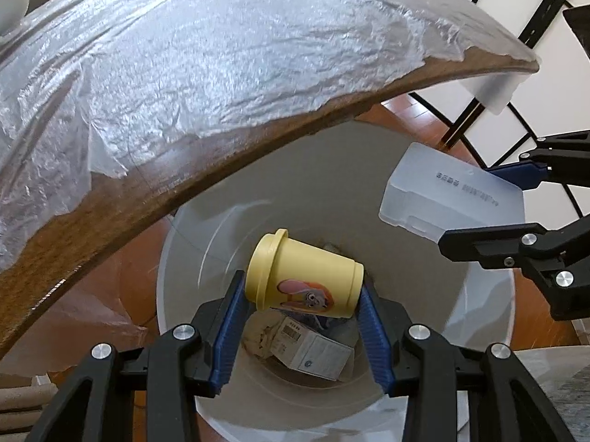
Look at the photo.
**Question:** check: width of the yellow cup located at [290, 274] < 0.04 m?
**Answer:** Yes

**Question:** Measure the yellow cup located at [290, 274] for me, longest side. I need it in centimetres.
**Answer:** Roughly 4.2 cm at its longest.

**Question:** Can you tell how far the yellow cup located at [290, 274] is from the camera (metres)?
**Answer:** Roughly 0.102 m from the viewpoint.

